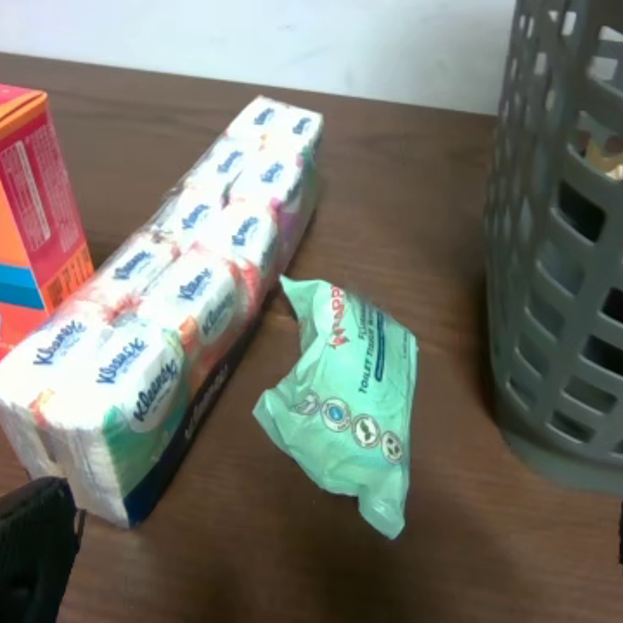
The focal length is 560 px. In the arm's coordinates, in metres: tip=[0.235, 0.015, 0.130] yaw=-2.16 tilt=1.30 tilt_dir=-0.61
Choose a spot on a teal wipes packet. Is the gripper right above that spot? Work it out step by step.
Teal wipes packet: pixel (331, 414)
Where the gripper would land: below the image
Gap right in the image: about 0.003 m
Gap up in the image: about 0.095 m
Image right, in the arm's axes = (cos(yaw), sin(yaw)) = (cos(-2.16), sin(-2.16)) = (-0.556, -0.831)
Image up, in the arm's axes = (-sin(yaw), cos(yaw)) = (0.831, -0.556)
Move = gap right * image right + gap up * image up = 0.003 * (-0.556, -0.831) + 0.095 * (0.831, -0.556) = (0.077, -0.055) m
New position = tip + move = (0.235, 0.015) + (0.077, -0.055) = (0.312, -0.040) m
Length of the move = sqrt(0.077^2 + (-0.055)^2) = 0.095 m
Lined up (within 0.02 m)? 0.095 >= 0.02, so no
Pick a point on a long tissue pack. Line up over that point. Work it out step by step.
Long tissue pack: pixel (99, 390)
Where the gripper would land: below the image
Gap right in the image: about -0.081 m
Gap up in the image: about 0.080 m
Image right, in the arm's axes = (cos(yaw), sin(yaw)) = (cos(-2.16), sin(-2.16)) = (-0.556, -0.831)
Image up, in the arm's axes = (-sin(yaw), cos(yaw)) = (0.831, -0.556)
Move = gap right * image right + gap up * image up = -0.081 * (-0.556, -0.831) + 0.080 * (0.831, -0.556) = (0.112, 0.023) m
New position = tip + move = (0.235, 0.015) + (0.112, 0.023) = (0.347, 0.038) m
Length of the move = sqrt(0.112^2 + 0.023^2) = 0.114 m
Already lined up (within 0.02 m)? 0.114 >= 0.02, so no
